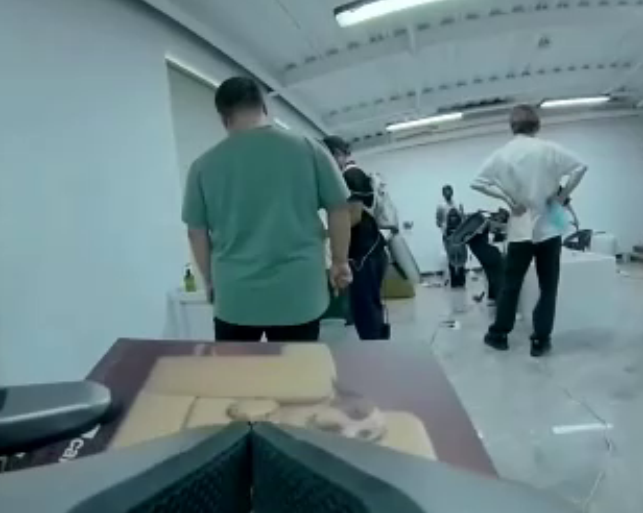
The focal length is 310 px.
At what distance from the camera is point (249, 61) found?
8.905 feet

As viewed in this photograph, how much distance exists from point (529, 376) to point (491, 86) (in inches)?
171.09

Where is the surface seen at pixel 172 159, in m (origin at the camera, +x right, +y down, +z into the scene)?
(-0.957, -0.654, 1.862)

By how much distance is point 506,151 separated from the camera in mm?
2169

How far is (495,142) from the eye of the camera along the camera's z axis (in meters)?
5.354

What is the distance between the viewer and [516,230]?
220.6cm

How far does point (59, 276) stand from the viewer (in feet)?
3.487

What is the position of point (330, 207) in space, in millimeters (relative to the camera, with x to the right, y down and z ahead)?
(39, -191, 1240)

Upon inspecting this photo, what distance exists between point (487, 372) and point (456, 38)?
3.083 meters

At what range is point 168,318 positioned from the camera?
166.1 centimetres

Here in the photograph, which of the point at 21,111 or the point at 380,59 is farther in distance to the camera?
the point at 380,59

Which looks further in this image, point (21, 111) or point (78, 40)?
point (78, 40)

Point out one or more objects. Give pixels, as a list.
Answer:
- book (243,382)

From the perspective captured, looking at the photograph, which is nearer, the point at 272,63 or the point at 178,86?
the point at 178,86

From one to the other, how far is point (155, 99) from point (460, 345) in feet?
9.827

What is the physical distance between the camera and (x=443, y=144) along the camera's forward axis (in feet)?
18.351

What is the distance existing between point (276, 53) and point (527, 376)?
3.552 metres

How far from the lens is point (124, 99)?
1507 mm
